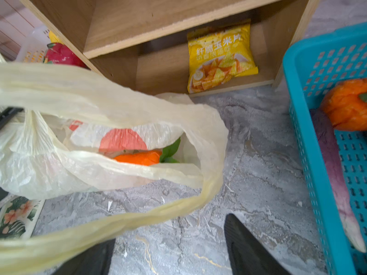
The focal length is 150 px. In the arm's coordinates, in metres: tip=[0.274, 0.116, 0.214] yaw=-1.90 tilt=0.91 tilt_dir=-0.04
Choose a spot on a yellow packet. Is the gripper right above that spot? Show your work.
Yellow packet: pixel (220, 56)
Going straight down, the gripper lands at: (207, 209)
Error right in the picture ≈ 0.060 m
Error up in the picture ≈ 0.265 m
Picture right, in the arm's axes = (cos(yaw), sin(yaw)) = (cos(-1.90), sin(-1.90)) = (-0.323, -0.946)
Picture up, in the arm's axes = (-sin(yaw), cos(yaw)) = (0.946, -0.323)
Move = error right × picture right + error up × picture up = 0.060 × (-0.323, -0.946) + 0.265 × (0.946, -0.323) = (0.231, -0.142) m
Goal = tip + move = (0.274, 0.116) + (0.231, -0.142) = (0.505, -0.026) m
Length of the move = √(0.231² + (-0.142)²) = 0.271 m
Lined up (within 0.02 m)? 0.271 ≥ 0.02, so no
